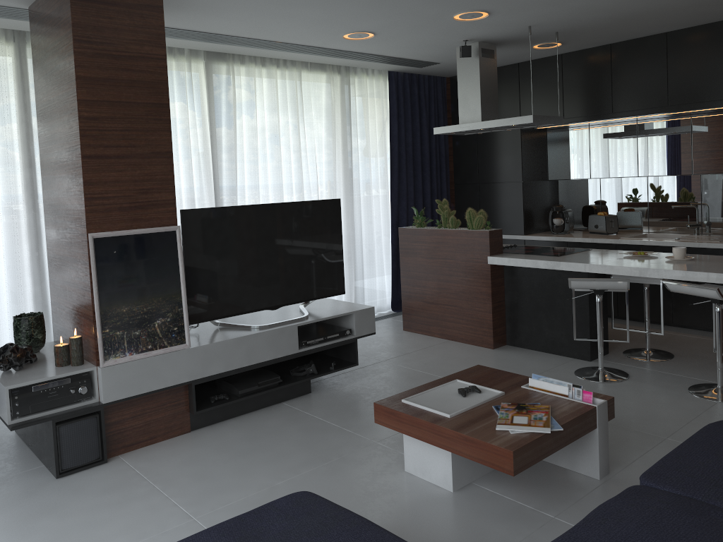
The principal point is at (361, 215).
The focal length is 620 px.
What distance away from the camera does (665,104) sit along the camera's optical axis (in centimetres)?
536

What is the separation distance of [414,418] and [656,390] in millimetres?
1988

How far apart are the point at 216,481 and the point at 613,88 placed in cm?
471

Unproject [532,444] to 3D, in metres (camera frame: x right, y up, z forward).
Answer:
(0.68, -0.91, 2.49)

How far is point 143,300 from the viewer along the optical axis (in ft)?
11.2

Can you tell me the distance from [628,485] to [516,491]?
499mm

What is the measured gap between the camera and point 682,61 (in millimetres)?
5229

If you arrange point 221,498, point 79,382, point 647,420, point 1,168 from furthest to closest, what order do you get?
1. point 1,168
2. point 647,420
3. point 79,382
4. point 221,498

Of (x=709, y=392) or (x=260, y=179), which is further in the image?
(x=260, y=179)

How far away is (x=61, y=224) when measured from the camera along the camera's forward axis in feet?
11.7

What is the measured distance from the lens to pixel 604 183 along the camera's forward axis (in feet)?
21.5

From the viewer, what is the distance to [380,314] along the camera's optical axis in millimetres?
6567

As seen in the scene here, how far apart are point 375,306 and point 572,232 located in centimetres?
222

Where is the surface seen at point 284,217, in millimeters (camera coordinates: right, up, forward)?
(-518, -11, 4218)

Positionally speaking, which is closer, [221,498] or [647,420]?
[221,498]

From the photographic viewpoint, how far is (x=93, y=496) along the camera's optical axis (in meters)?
2.91

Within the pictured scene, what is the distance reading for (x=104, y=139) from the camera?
10.8 ft

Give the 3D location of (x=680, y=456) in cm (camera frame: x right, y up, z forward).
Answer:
(121, -92, 237)

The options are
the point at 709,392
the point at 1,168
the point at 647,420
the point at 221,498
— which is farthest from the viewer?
the point at 1,168

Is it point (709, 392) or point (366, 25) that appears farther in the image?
point (366, 25)

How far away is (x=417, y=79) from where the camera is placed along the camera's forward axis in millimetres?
6851

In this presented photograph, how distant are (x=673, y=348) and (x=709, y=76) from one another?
2.22 m

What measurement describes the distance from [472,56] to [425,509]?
3.85 meters
